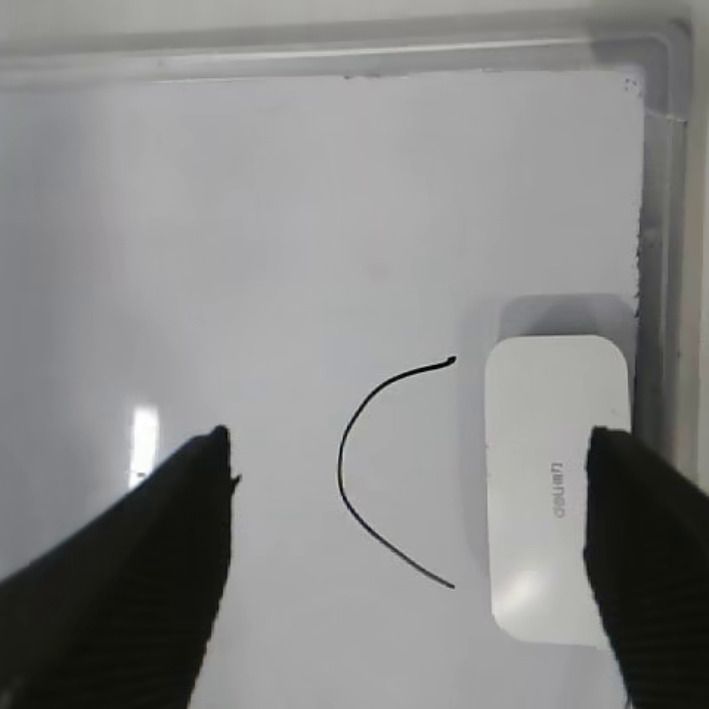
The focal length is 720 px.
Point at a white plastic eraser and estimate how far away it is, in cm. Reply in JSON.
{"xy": [553, 387], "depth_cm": 31.5}
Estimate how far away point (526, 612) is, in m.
0.32
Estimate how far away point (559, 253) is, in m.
0.34
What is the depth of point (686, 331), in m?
0.33
